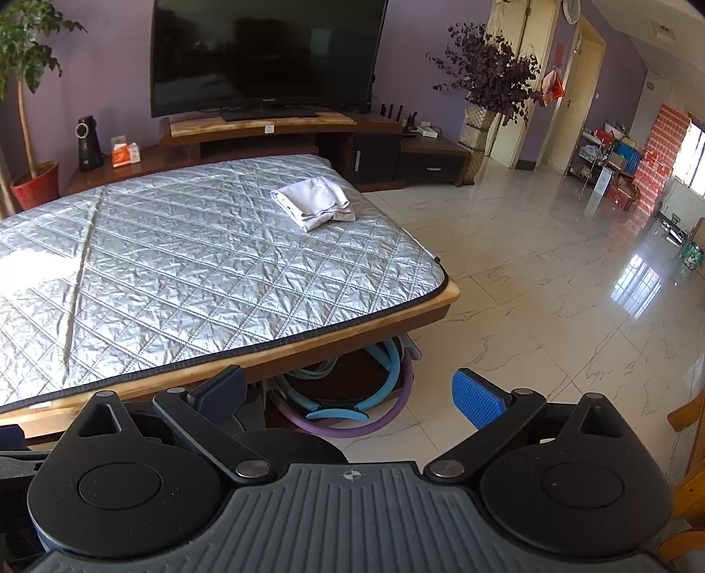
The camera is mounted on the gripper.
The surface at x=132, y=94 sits 1.078 m from the camera.
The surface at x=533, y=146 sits 2.825 m from the camera.
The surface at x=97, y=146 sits 1.009 m from the camera.
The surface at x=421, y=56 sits 1.611 m from the camera.
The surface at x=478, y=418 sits 0.107 m from the camera.
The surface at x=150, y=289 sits 0.424 m from the camera.
